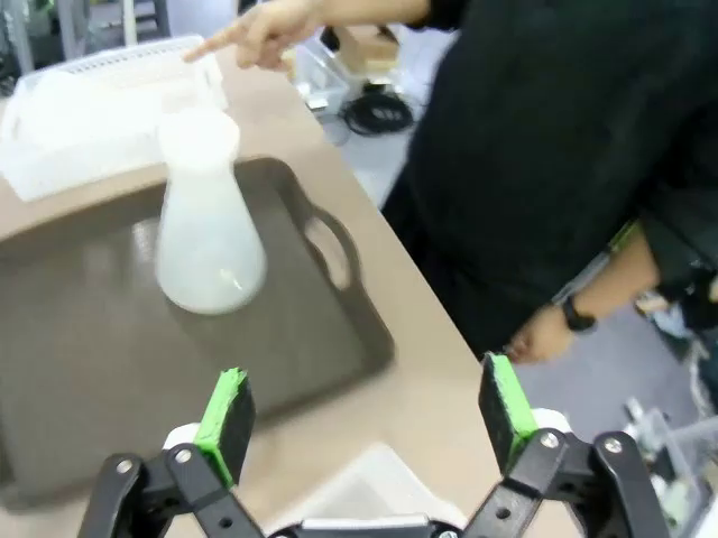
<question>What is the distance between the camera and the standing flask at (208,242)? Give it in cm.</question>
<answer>29.8 centimetres</answer>
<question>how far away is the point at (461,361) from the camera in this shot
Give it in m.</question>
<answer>0.396 metres</answer>
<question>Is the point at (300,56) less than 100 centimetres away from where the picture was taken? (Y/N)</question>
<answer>N</answer>
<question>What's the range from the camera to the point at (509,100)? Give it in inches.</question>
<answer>14.7 inches</answer>
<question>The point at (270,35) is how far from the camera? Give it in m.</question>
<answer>0.390 metres</answer>
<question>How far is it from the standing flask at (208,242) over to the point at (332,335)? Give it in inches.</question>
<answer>5.8 inches</answer>
